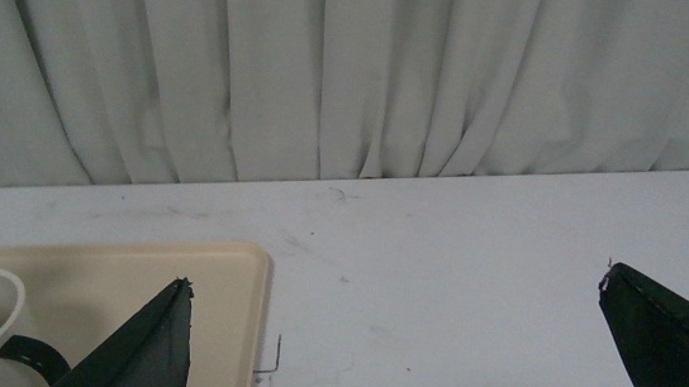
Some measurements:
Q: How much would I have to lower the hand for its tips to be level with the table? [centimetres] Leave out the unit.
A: 26.3
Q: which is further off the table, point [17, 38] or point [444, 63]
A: point [17, 38]
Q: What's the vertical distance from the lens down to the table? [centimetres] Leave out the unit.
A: 33.4
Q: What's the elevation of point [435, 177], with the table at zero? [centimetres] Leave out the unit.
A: 0.0
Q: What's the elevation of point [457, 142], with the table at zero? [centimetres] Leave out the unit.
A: 5.8
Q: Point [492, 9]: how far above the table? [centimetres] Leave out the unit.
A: 21.8
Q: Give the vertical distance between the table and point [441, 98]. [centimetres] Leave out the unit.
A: 12.0
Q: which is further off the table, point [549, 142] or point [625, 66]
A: point [625, 66]
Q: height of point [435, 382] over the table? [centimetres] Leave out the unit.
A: 0.0
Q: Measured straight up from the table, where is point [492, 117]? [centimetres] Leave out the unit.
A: 9.7
